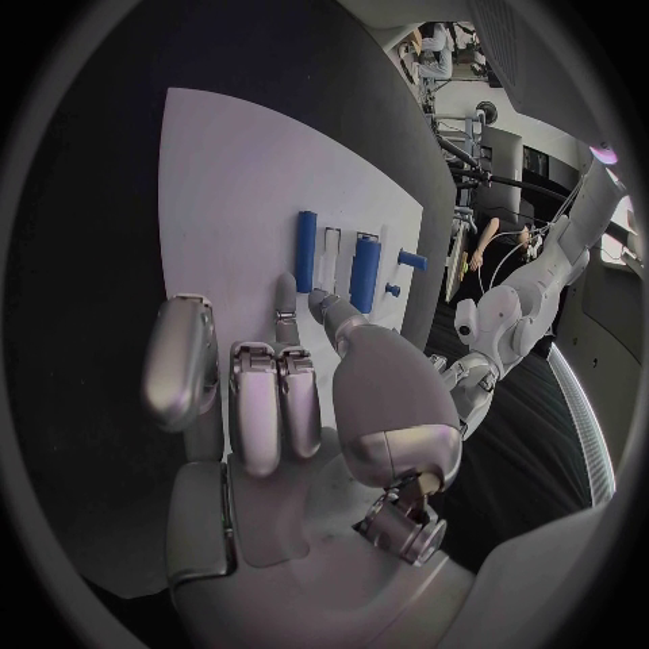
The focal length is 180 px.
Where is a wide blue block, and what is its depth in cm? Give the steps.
Location: (367, 271)
Edges: (351, 272), (377, 275)
Apparent size = sqrt((377 - 351)^2 + (275 - 272)^2) = 26 px
Actual size ≈ 2.5 cm
Depth = focal length * actual size / apparent size = 180 * 2.5 / 26 = 17.3 cm
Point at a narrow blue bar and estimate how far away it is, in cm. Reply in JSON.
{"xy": [306, 249], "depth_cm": 13.3}
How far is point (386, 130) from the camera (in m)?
0.172
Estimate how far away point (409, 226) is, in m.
0.265
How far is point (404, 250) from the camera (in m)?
0.272
